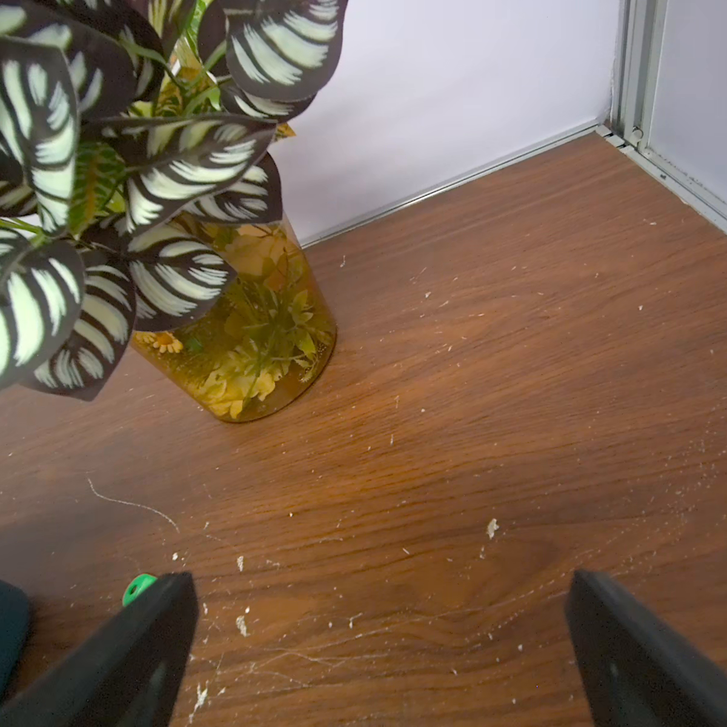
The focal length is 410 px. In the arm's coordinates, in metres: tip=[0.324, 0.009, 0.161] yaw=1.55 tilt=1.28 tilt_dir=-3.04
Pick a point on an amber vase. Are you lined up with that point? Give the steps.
Amber vase: pixel (243, 359)
Spot straight below the gripper: (480, 706)
Gap right in the picture ~ -0.133 m
Gap up in the picture ~ 0.196 m
Picture right, in the arm's axes = (cos(yaw), sin(yaw)) = (cos(1.55), sin(1.55)) = (0.021, 1.000)
Picture up, in the arm's axes = (-sin(yaw), cos(yaw)) = (-1.000, 0.021)
Move = gap right * picture right + gap up * picture up = -0.133 * (0.021, 1.000) + 0.196 * (-1.000, 0.021) = (-0.199, -0.129) m
Target = tip + move = (0.324, 0.009) + (-0.199, -0.129) = (0.125, -0.120) m
Length of the move = sqrt((-0.199)**2 + (-0.129)**2) = 0.237 m
Lined up (within 0.02 m)? 0.237 >= 0.02, so no
